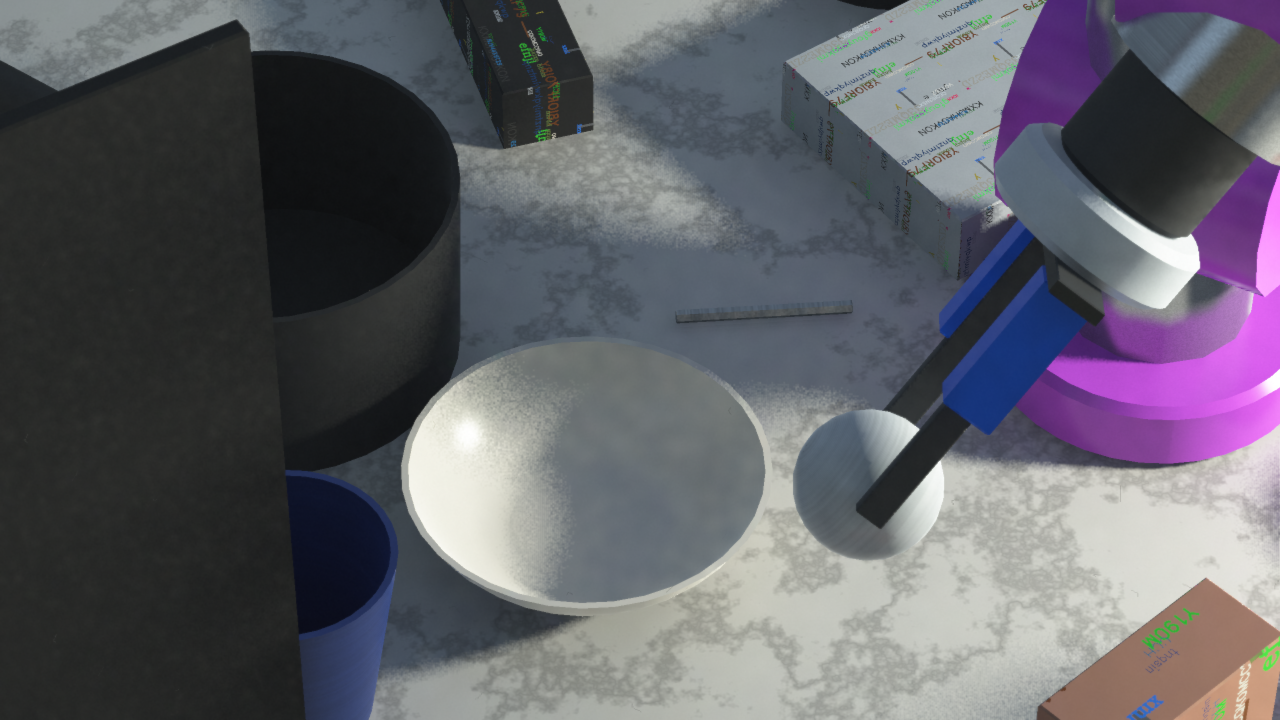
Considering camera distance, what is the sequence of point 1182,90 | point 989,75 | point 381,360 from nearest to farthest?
point 1182,90 → point 381,360 → point 989,75

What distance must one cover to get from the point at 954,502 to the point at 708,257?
7.14 inches

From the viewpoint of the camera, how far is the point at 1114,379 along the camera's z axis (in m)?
1.860

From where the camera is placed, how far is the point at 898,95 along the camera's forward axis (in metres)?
1.982

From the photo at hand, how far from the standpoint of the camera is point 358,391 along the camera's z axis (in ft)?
6.054

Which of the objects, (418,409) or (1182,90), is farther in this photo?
(418,409)

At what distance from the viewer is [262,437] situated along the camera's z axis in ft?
4.843

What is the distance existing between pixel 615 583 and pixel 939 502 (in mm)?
274

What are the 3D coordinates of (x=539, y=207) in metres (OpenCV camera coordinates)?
(-0.046, -0.069, 1.985)

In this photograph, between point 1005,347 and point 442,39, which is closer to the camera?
point 1005,347

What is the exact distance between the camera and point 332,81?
1920mm

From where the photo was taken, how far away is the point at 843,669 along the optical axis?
179.3 centimetres

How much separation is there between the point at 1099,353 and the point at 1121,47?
16.8cm

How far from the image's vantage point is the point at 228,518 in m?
1.493

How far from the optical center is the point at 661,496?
1.854 meters

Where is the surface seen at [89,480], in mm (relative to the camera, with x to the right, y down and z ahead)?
(-182, 40, 1441)

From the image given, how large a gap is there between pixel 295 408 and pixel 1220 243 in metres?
0.393
